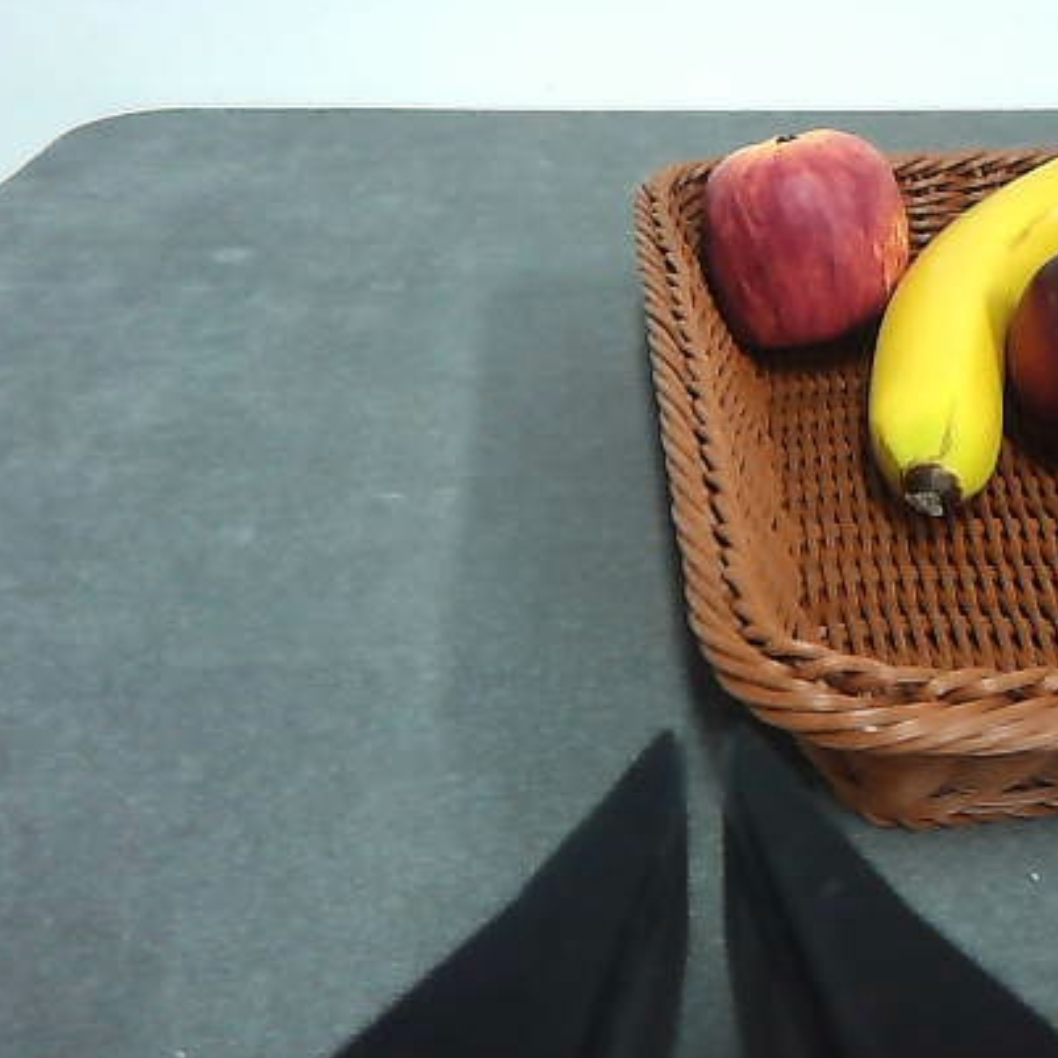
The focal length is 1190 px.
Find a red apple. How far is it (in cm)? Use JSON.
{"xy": [806, 225], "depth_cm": 38.1}
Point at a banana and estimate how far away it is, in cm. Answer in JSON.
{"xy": [935, 390], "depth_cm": 33.6}
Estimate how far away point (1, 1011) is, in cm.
22.2
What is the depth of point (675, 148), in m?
0.654
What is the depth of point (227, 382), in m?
0.423
